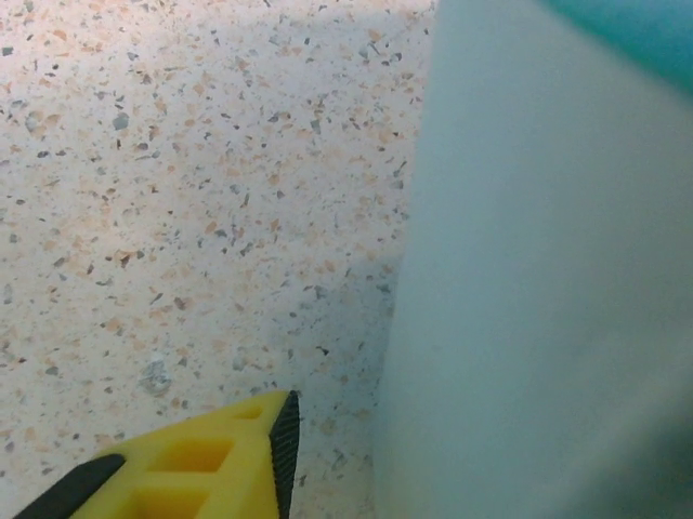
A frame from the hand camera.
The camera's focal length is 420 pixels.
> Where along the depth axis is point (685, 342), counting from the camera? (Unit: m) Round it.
I'd estimate 0.09 meters.
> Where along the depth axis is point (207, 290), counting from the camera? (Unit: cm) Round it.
Looks like 11 centimeters.
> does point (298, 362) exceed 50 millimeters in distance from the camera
Yes
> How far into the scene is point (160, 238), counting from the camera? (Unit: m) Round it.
About 0.11 meters.
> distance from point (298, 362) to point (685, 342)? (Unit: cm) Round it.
About 9 centimeters.
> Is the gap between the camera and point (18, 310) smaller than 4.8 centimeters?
No
